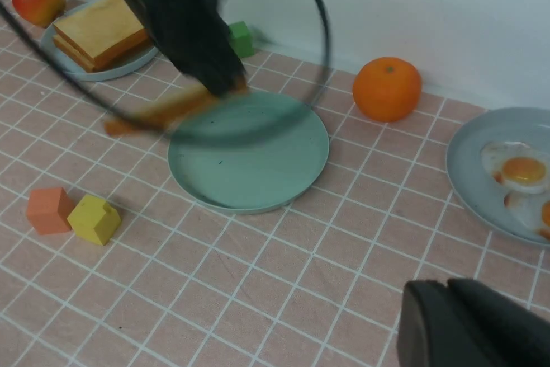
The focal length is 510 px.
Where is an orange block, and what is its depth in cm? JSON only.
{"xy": [51, 205], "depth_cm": 54.5}
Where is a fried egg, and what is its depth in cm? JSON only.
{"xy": [526, 169], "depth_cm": 56.5}
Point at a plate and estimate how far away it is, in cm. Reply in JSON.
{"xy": [242, 179], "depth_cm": 60.2}
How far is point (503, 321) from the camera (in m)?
0.10
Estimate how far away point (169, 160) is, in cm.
59.8
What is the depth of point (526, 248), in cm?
50.8
